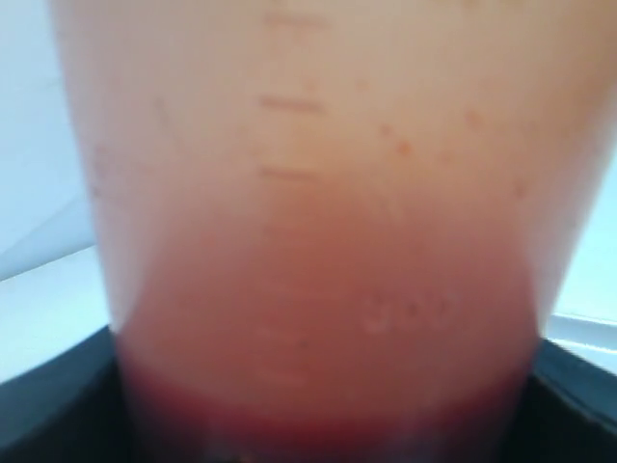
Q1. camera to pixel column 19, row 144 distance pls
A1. About 36.8cm.

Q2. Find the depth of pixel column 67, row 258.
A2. About 44.1cm.

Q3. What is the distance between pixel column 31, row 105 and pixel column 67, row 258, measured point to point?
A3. About 14.7cm.

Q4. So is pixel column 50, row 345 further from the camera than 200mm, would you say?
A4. Yes.

